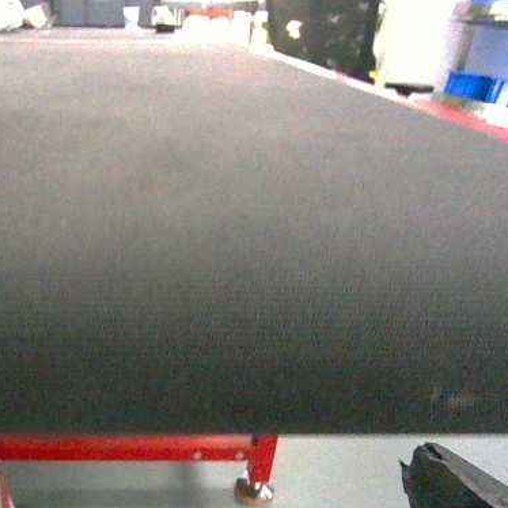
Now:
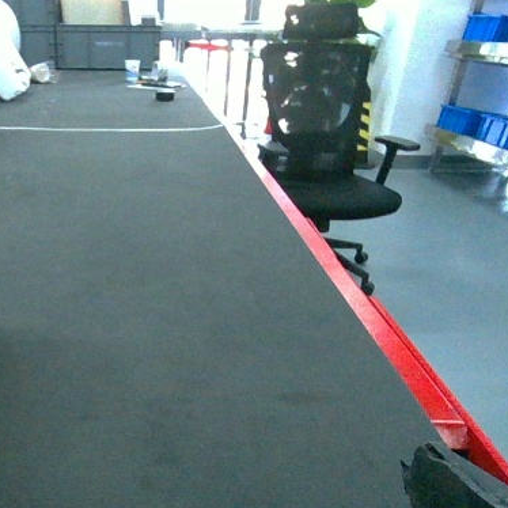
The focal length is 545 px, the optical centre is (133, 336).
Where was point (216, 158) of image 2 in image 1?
[222, 49]
